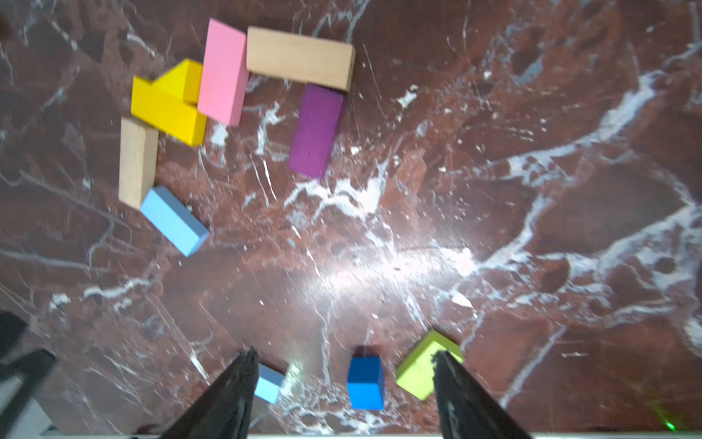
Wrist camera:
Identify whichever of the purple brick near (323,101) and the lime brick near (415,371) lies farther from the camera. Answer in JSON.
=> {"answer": "lime brick"}
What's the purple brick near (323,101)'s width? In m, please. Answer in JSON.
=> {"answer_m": 0.030}
